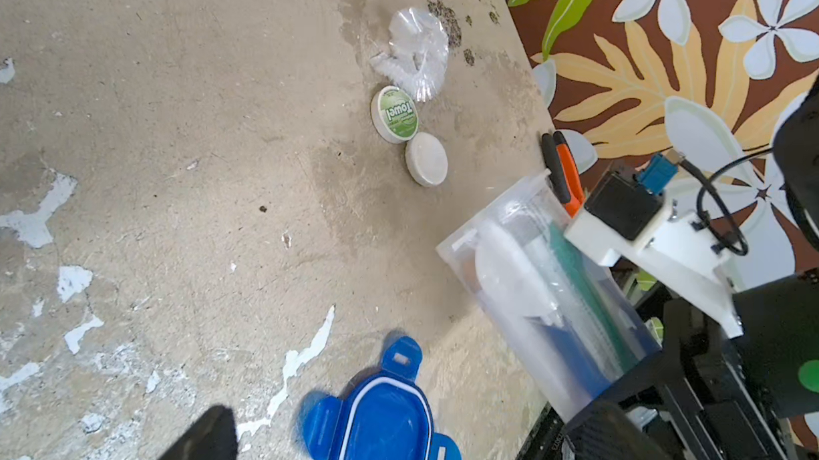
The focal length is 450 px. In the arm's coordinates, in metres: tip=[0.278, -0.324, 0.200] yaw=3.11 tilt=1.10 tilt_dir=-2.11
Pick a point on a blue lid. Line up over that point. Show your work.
Blue lid: at (379, 444)
Spot straight below the gripper: (152, 411)
Offset right in the image ≈ 0.142 m
Offset up in the image ≈ -0.022 m
Image right, in the arm's axes = (cos(yaw), sin(yaw)) = (cos(3.11), sin(3.11)) = (-1.000, 0.032)
Image up, in the arm's axes = (-sin(yaw), cos(yaw)) = (-0.032, -1.000)
Move = offset right × image right + offset up × image up = 0.142 × (-1.000, 0.032) + (-0.022) × (-0.032, -1.000) = (-0.141, 0.027) m
Target = tip + move = (0.278, -0.324) + (-0.141, 0.027) = (0.137, -0.297) m
Distance to move = √((-0.141)² + 0.027²) = 0.144 m
Lined up before moving (within 0.02 m)? 0.144 ≥ 0.02, so no
